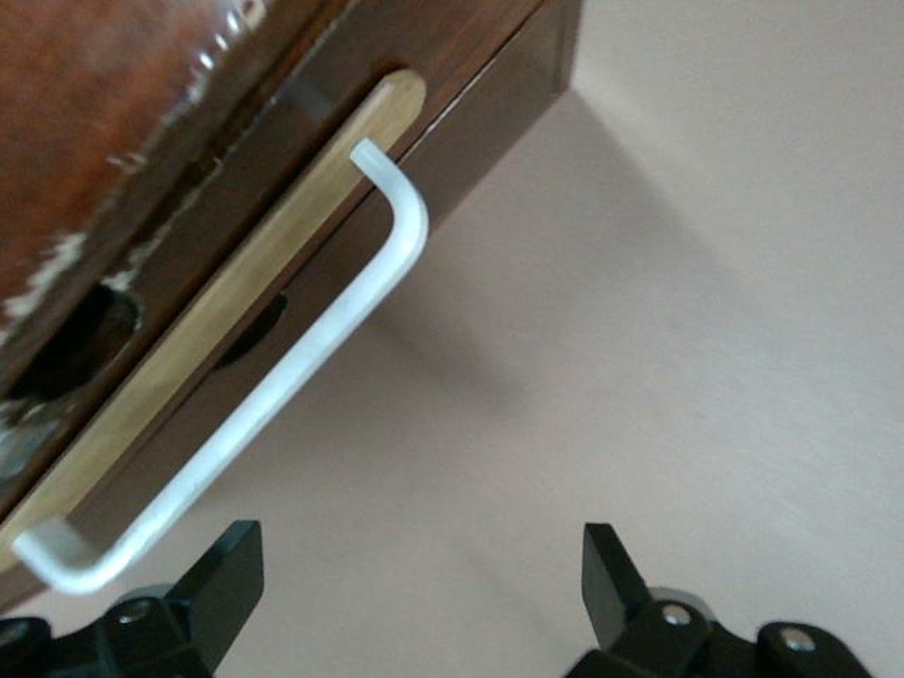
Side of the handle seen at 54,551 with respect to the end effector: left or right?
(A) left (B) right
A
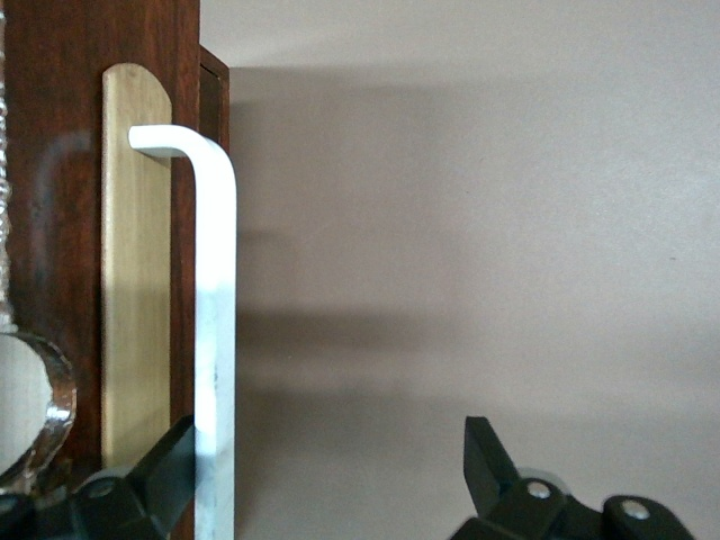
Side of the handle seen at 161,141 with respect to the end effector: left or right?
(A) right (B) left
B
